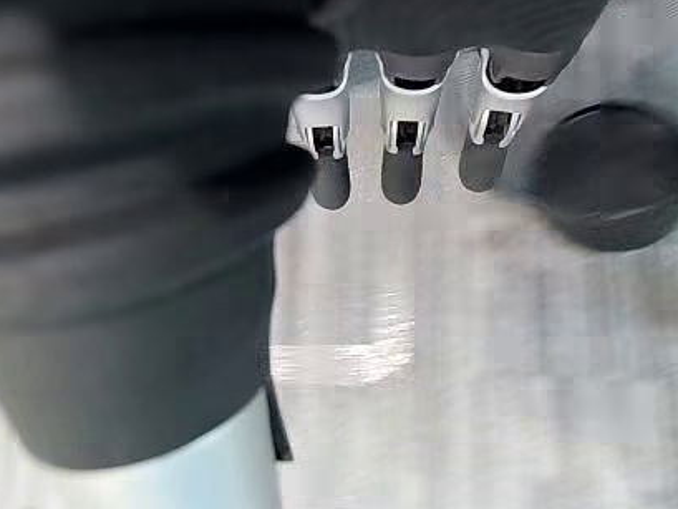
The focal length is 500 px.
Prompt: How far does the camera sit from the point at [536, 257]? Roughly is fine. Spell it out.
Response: Fifty-nine centimetres.

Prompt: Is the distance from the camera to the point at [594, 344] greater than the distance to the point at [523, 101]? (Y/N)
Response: Y.

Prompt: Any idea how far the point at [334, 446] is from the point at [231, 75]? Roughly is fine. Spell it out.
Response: Seventy-two centimetres.

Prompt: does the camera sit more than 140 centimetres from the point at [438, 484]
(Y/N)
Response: N.

